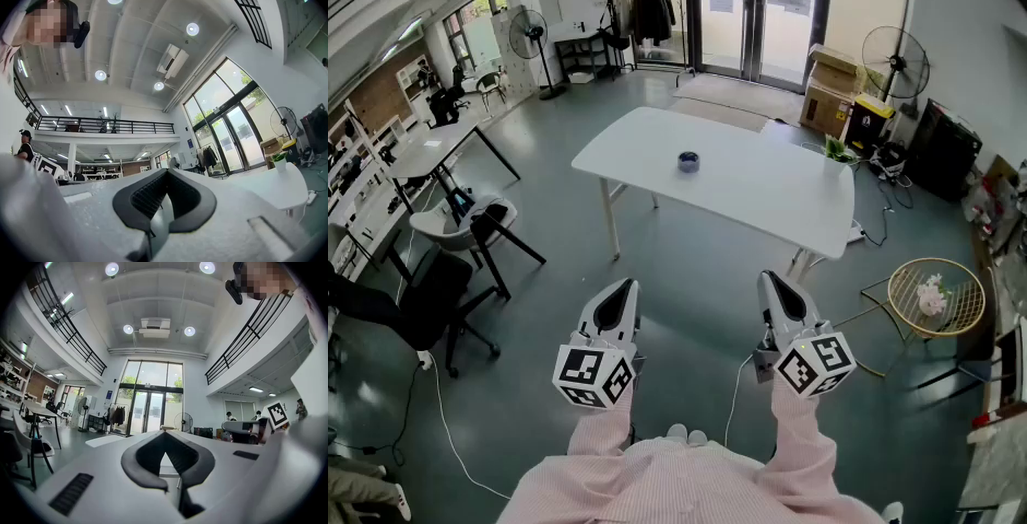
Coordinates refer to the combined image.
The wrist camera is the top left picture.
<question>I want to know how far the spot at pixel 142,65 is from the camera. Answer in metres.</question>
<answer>3.829 metres</answer>
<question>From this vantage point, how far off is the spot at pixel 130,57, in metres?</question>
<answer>3.374 metres</answer>
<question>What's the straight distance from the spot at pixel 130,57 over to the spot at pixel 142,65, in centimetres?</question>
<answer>79.3 centimetres</answer>
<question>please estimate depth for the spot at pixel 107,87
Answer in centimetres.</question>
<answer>461.2 centimetres</answer>
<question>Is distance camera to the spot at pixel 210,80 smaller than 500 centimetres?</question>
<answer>yes</answer>
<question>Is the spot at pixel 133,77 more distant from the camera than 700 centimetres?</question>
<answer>no</answer>
